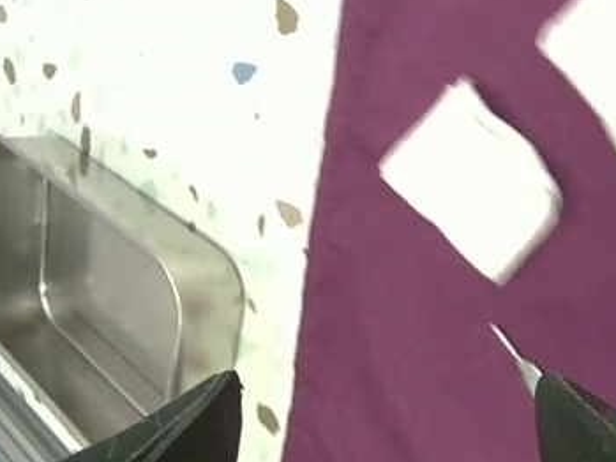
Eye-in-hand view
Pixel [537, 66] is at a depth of 234mm.
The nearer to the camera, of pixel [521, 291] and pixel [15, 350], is pixel [521, 291].
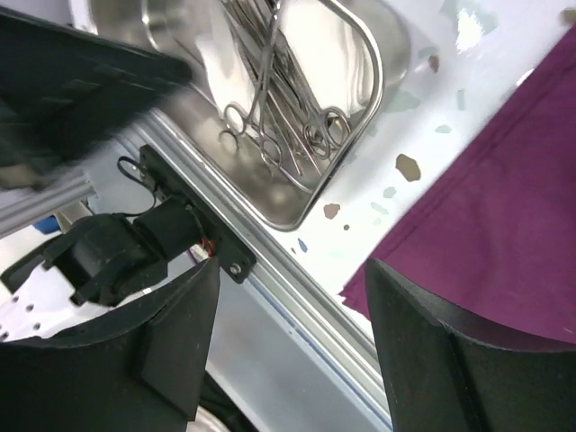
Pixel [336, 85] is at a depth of 216mm.
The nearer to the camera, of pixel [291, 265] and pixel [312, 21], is pixel [312, 21].
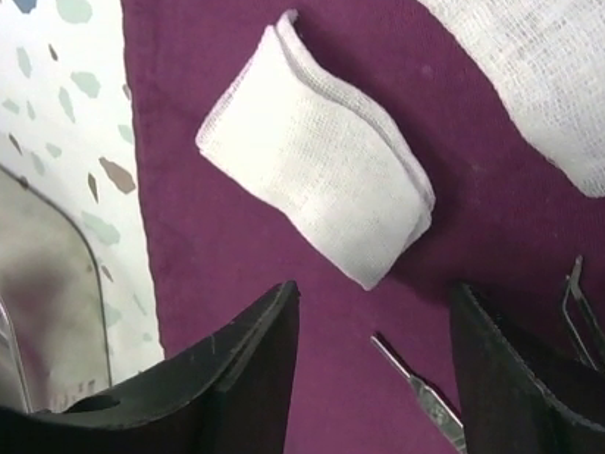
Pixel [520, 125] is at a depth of 112mm.
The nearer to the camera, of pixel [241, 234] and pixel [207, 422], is pixel [207, 422].
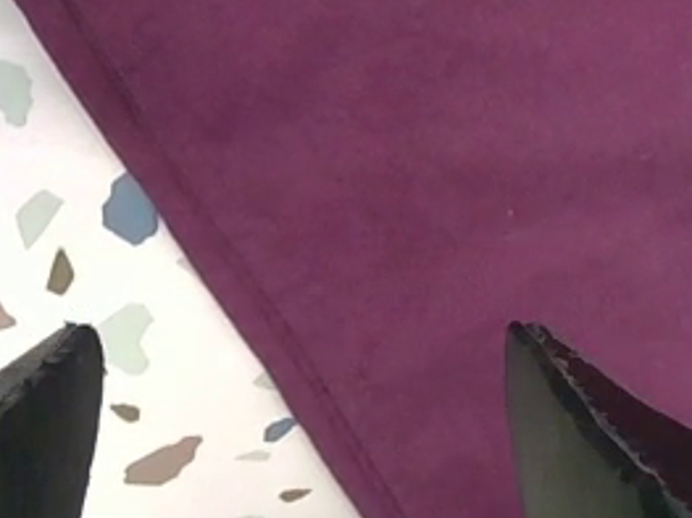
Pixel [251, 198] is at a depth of 231mm.
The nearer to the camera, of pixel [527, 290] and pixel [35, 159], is pixel [35, 159].
